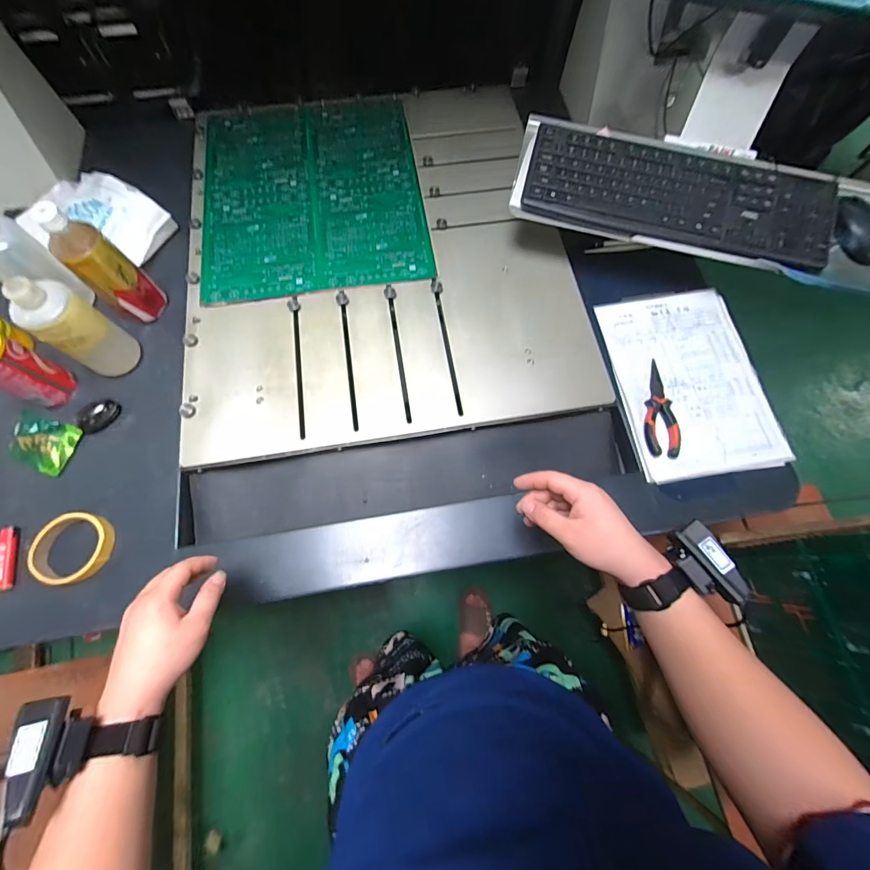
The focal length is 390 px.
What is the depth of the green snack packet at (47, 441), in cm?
55.7
